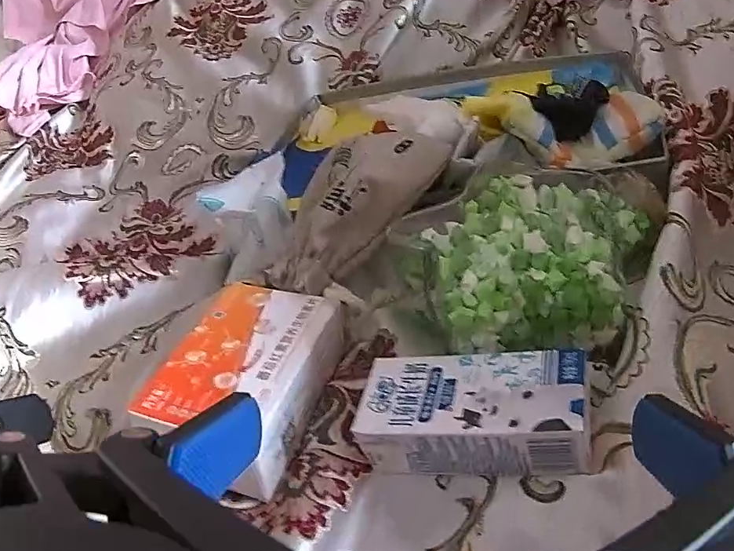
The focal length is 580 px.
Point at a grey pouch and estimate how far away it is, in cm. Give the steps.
Location: (372, 178)
Opposite edges: (280, 288), (410, 133)
Span in the image = √((410 − 280)² + (288 − 133)²) = 202 px
Real span ≈ 13.9 cm
Depth = focal length × real span / span in the image = 580 × 13.9 / 202 = 39.9 cm
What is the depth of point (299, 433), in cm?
29.8
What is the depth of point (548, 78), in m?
0.615
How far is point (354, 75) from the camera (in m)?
0.685
